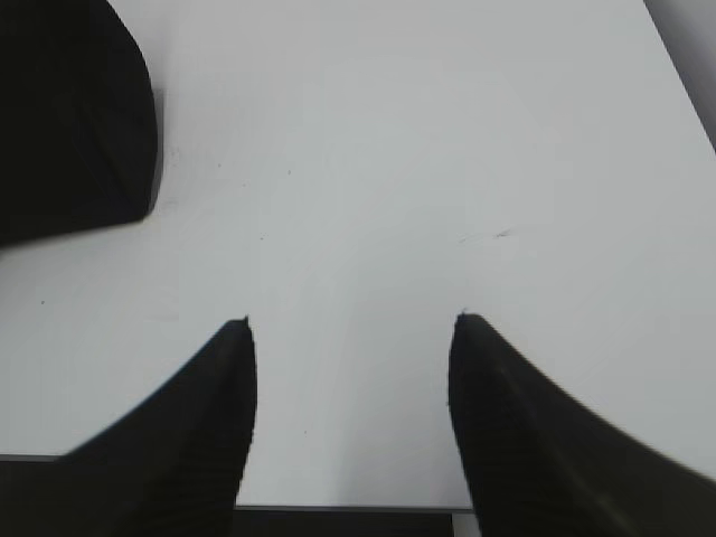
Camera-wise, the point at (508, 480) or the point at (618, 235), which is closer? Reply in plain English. The point at (508, 480) sits closer.
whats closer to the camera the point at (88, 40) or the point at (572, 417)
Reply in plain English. The closer one is the point at (572, 417).
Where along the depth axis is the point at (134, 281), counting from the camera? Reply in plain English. Looks like 38.8 centimeters.
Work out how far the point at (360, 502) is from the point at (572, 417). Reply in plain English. Estimated: 25.5 centimeters.
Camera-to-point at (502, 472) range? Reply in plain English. The depth is 8.9 centimeters.
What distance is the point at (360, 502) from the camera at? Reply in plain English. Approximately 30.6 centimeters.
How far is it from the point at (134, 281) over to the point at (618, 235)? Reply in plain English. Estimated: 35.1 centimeters.
